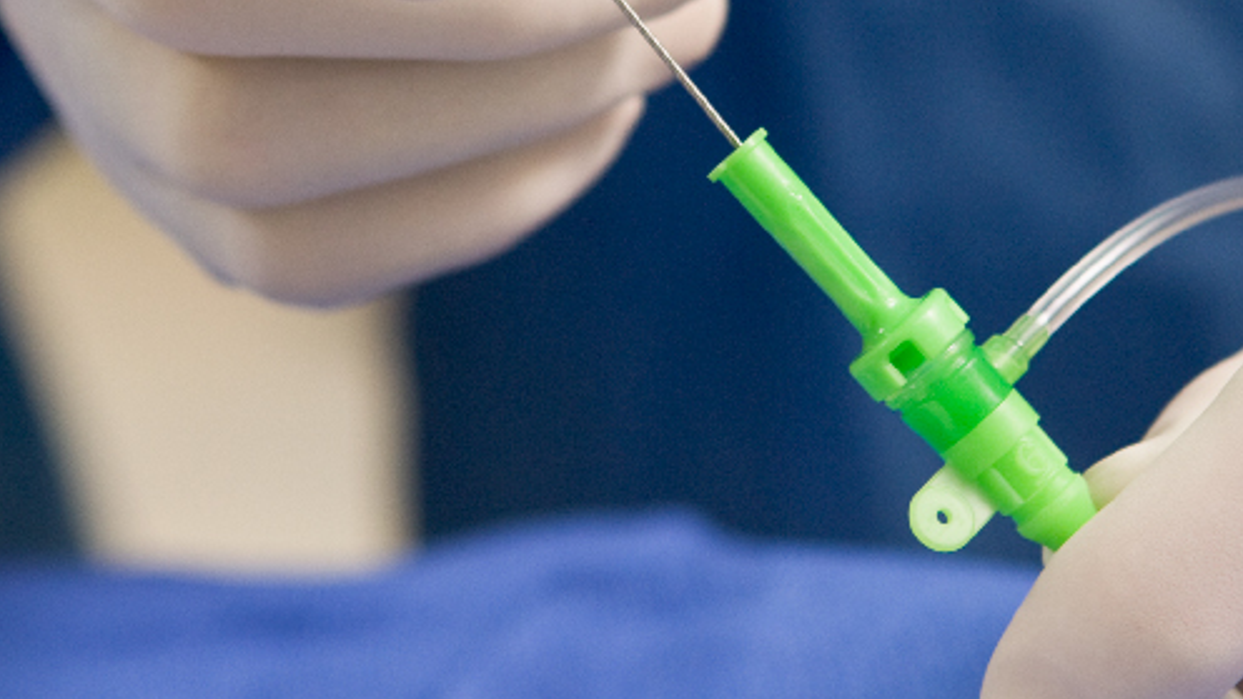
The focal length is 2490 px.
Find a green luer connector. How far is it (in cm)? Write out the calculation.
Location: (920, 369)
Edge pixels: (738, 144), (1056, 544)
Apparent span = √((1056 − 738)² + (544 − 144)²) = 511 px
Real span ≈ 5.7 cm
Depth = focal length × real span / apparent span = 2490 × 5.7 / 511 = 27.8 cm
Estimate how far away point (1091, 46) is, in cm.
49.5
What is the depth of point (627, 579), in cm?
38.5
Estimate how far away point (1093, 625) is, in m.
0.274
